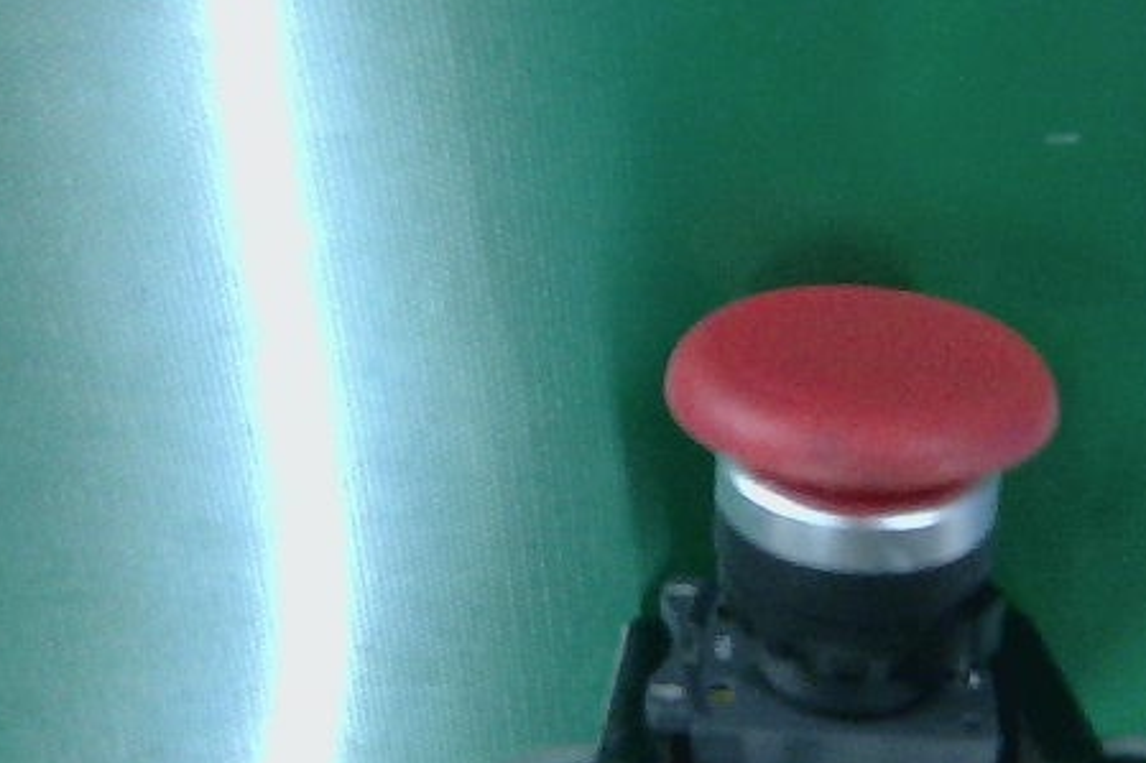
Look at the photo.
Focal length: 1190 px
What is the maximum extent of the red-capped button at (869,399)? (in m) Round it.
0.04m
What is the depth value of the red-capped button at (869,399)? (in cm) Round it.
12cm
